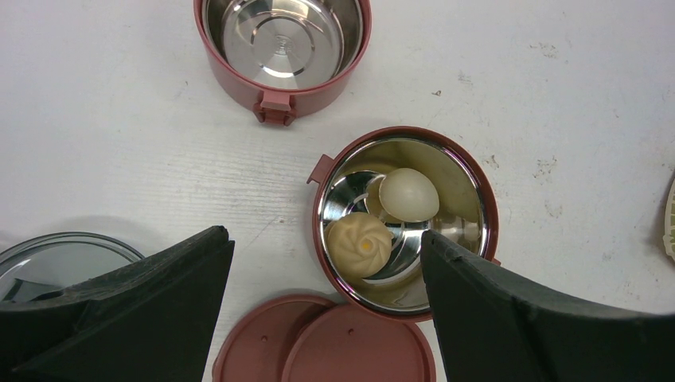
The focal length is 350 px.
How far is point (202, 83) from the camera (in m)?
0.327
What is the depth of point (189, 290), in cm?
10.7
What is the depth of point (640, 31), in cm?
43.6
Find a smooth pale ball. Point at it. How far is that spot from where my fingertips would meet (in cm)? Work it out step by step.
Where the fingertips would meet: at (323, 234), depth: about 14.9 cm
Smooth pale ball: at (408, 194), depth: about 30.7 cm
Ahead = object depth - fingertip depth = 30.7 - 14.9 = 15.8 cm
Right of the fingertips: about 7.0 cm
Down from the fingertips: about -1.8 cm
Straight-line distance = sqrt(ahead^2 + right^2 + down^2) = sqrt(15.8^2 + 7.0^2 + (-1.8)^2) = 17.4 cm
